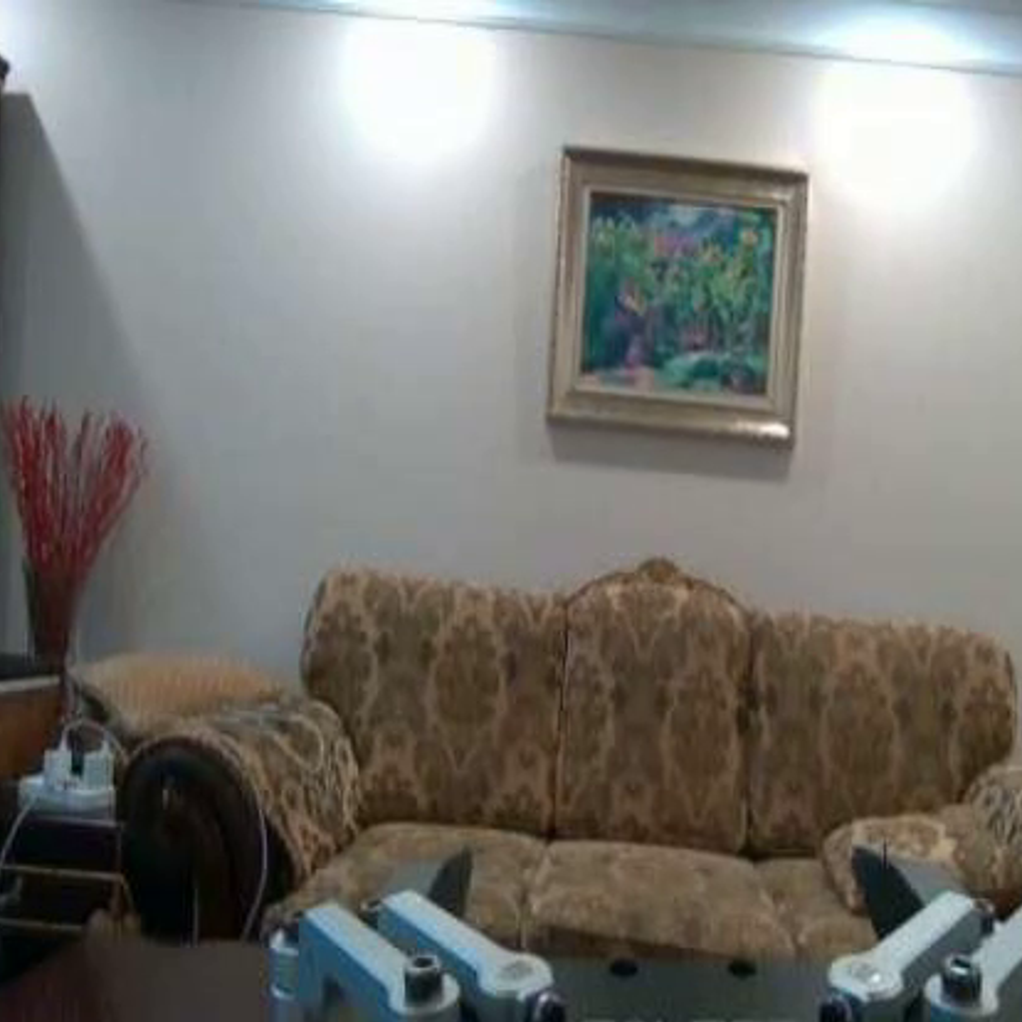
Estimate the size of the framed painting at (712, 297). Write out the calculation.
Physical span ≈ 79.0 cm
Edges: (555, 287), (802, 304)
Span in the image = sqrt((802 - 555)^2 + (304 - 287)^2) = 248 px
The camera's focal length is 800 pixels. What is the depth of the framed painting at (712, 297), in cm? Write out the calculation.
Distance = focal length * physical span / span in the image = 800 * 79.0 / 248 = 254.8 cm
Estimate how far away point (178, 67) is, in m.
2.560
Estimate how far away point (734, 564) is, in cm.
259.1
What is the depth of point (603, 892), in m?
1.715
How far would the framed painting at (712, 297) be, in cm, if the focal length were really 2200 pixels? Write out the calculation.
Distance = focal length * physical span / span in the image = 2200 * 79.0 / 248 = 700.8 cm
